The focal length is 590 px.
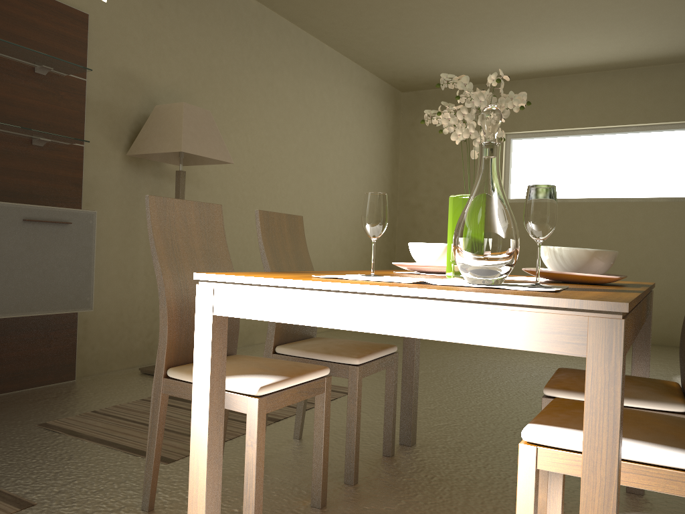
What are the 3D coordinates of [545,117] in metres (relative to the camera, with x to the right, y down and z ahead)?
(2.37, -1.63, 6.93)

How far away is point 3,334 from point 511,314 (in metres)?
3.07

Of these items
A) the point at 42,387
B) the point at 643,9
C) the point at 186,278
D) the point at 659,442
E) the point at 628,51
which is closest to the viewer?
the point at 659,442

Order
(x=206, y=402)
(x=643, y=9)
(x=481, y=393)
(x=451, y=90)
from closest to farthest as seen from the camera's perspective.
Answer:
(x=206, y=402), (x=481, y=393), (x=643, y=9), (x=451, y=90)

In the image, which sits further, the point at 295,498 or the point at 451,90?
the point at 451,90

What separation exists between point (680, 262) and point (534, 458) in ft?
19.1

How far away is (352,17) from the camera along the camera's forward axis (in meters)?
5.39

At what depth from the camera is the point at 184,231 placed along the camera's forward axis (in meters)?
2.03

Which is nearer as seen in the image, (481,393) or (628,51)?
(481,393)

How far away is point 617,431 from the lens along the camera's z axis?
3.38ft

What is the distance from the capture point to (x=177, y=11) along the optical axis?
433 cm

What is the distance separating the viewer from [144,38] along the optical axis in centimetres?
407

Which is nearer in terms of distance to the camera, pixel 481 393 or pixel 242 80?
pixel 481 393

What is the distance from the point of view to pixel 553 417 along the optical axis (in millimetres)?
1429

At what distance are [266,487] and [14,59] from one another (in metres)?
2.67

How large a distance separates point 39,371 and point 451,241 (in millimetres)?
2791

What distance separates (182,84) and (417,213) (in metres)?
4.00

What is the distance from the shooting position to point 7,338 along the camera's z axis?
3.28 meters

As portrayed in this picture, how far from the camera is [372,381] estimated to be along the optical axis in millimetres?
3970

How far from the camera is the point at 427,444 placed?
270 centimetres

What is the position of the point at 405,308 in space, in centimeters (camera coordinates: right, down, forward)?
(13, 11, 123)

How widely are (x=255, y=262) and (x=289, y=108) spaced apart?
1.51m

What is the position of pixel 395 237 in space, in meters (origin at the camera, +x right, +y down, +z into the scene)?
(0.69, -0.26, 7.81)
